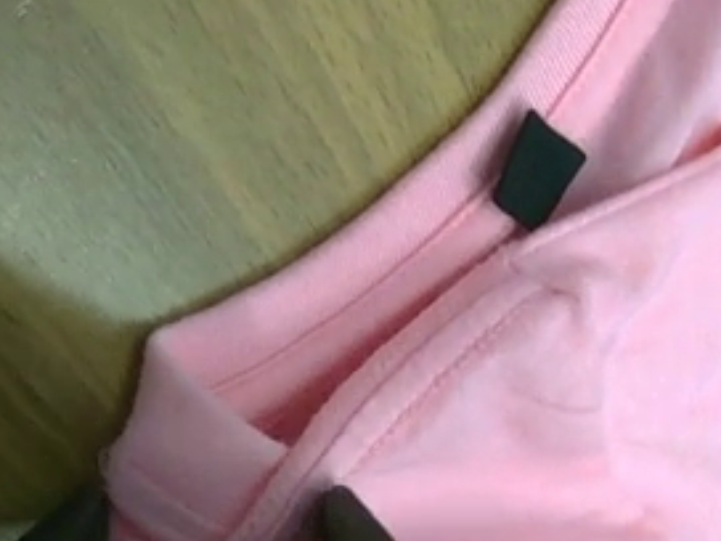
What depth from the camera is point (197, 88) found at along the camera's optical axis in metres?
0.14

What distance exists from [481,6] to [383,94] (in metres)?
0.02

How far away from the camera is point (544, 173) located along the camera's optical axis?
6.94 inches

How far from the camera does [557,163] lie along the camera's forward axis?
0.582 feet

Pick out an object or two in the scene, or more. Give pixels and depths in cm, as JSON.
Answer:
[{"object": "small black tag", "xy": [542, 168], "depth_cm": 17.5}]

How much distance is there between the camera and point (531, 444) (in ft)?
0.63

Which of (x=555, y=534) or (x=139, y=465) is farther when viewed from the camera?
(x=555, y=534)

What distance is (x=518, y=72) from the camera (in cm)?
17.1

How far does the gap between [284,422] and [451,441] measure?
0.03 meters

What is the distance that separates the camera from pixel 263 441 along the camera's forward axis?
151mm

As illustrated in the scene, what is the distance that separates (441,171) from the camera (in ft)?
0.55

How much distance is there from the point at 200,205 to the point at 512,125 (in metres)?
0.06

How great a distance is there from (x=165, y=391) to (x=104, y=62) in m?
0.04

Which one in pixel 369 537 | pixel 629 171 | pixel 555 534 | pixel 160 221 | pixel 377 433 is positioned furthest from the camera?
pixel 555 534

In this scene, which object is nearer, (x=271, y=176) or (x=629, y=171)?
(x=271, y=176)

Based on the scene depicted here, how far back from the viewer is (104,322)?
0.458 feet

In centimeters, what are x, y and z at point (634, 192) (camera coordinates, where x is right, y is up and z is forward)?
(4.6, 1.3, 18.5)

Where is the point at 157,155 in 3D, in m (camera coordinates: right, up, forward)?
(-0.027, 0.015, 0.138)
